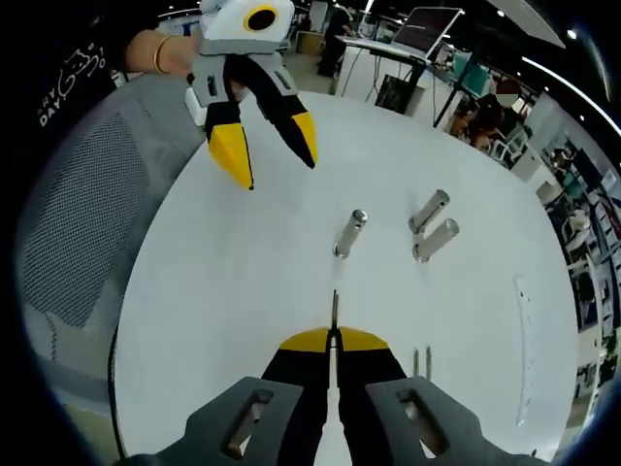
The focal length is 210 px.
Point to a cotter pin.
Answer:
[335,309]

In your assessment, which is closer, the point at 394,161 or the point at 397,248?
the point at 397,248

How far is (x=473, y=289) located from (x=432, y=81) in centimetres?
200.6

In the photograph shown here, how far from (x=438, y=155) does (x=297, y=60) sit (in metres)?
4.538

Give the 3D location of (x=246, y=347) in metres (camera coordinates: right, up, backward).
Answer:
(-0.066, -0.095, -0.150)

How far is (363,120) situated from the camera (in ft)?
1.254

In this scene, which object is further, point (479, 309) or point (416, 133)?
point (416, 133)

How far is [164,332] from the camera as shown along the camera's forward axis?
0.135m

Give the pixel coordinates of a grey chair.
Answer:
[79, 223]

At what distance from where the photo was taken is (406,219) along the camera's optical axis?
0.255 meters

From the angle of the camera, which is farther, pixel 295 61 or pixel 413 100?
pixel 295 61

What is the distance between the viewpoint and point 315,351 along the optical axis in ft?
0.260

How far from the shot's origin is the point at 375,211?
253 mm

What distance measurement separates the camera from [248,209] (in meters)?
0.221

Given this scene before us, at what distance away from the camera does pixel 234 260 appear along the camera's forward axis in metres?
0.188

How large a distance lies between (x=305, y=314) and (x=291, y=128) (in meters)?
0.157

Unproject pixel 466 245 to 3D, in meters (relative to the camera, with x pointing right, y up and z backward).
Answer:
(0.216, -0.013, -0.257)

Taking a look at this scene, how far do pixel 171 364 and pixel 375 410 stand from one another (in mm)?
187

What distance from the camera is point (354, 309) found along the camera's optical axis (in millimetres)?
186
